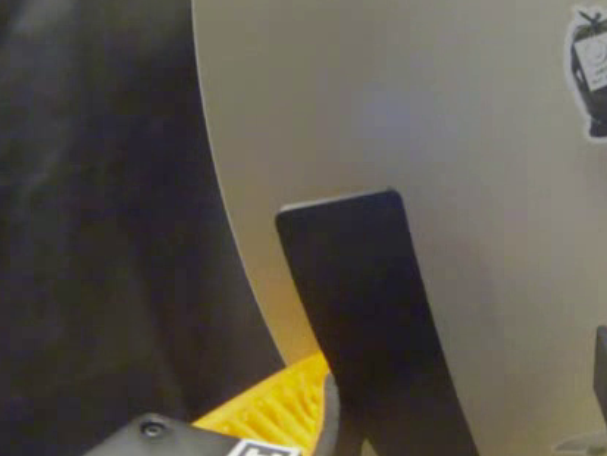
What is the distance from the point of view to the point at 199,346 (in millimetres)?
980

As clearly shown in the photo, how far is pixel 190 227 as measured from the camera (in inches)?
38.10

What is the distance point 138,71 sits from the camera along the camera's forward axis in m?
0.864

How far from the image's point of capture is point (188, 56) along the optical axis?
934 mm

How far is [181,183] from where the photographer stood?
954 millimetres

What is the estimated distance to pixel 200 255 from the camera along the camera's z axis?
38.74 inches

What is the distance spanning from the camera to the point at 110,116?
83.2 centimetres

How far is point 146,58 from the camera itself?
0.870 meters

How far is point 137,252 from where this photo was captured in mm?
894
